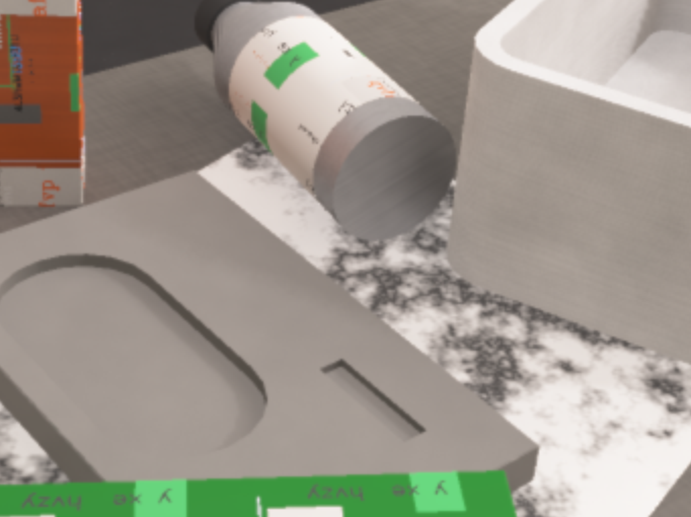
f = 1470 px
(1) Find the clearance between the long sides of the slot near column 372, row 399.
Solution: 0.9 cm.
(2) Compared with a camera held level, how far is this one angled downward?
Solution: 35°.
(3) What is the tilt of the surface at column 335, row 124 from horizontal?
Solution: 44°.
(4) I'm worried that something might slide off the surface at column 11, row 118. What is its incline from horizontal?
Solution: 90°.
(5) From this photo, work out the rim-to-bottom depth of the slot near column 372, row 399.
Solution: 0.3 cm.
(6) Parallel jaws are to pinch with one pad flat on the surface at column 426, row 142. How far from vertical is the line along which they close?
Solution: 90°.
